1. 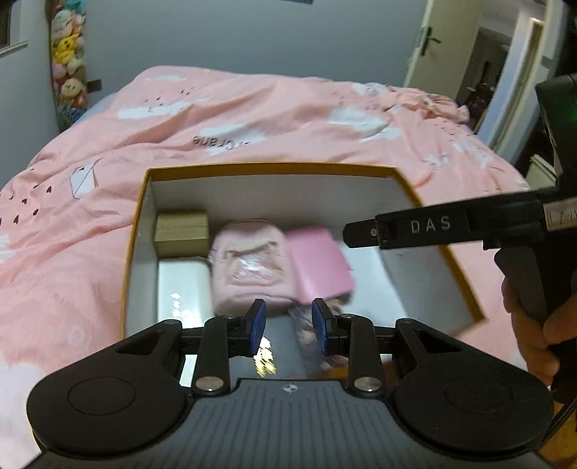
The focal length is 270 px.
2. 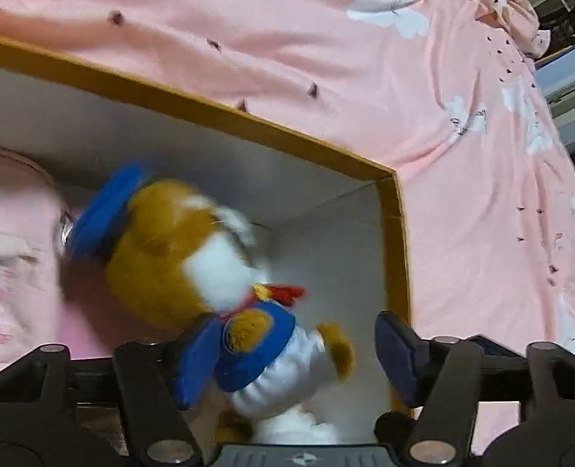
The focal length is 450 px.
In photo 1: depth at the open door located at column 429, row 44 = 1408 millimetres
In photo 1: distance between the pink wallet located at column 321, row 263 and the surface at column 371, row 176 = 126 millimetres
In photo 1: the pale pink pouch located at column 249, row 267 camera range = 287 millimetres
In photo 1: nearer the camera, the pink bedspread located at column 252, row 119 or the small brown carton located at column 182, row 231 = The small brown carton
